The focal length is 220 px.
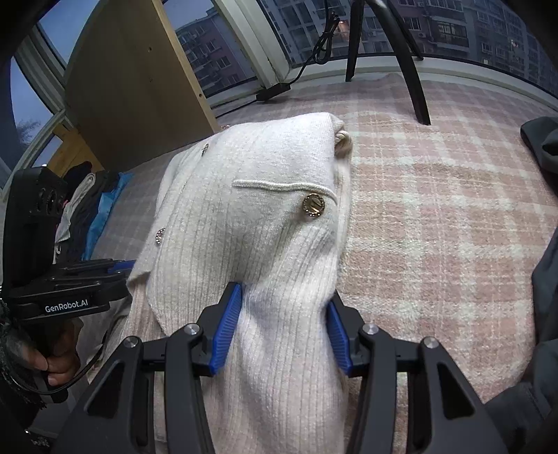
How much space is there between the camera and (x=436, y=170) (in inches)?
4.97

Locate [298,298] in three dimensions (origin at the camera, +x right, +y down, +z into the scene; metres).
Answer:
(0.008, 0.028, 0.090)

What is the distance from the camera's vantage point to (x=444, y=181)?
4.69 inches

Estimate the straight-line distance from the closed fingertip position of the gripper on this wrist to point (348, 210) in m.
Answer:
0.068

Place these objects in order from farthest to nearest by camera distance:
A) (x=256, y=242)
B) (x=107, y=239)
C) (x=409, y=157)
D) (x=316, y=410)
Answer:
(x=107, y=239) → (x=409, y=157) → (x=256, y=242) → (x=316, y=410)

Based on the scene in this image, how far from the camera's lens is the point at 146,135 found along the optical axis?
335mm

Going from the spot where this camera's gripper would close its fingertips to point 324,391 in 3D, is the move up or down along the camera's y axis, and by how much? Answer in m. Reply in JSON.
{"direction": "down", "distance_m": 0.031}

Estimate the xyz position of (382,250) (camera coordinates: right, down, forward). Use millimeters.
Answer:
(61, 10, 118)

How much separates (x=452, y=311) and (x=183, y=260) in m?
0.150

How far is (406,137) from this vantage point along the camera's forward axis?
154 mm

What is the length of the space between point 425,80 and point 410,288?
298 mm

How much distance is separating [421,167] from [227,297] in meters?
0.161

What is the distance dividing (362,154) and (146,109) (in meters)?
0.372

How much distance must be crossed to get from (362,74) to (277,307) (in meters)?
0.350

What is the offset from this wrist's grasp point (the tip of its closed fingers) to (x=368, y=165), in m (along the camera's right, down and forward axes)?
(0.069, -0.091, 0.025)

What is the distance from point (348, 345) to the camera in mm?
68

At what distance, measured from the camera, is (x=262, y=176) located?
10.1 centimetres

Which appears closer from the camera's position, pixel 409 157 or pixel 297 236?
pixel 297 236

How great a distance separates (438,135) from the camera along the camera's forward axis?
14.0 centimetres

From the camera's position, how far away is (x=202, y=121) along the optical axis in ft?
0.965

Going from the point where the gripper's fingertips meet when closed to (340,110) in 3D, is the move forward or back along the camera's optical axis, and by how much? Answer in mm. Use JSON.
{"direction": "forward", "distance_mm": 82}

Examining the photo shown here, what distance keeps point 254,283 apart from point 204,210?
4.6cm

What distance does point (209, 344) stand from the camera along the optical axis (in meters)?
0.069

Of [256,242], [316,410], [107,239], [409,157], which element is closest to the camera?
[316,410]

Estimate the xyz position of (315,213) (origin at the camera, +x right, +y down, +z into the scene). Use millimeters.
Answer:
(16, -9, 99)

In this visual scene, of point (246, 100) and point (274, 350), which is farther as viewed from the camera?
point (246, 100)

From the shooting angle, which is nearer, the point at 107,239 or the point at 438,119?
the point at 438,119
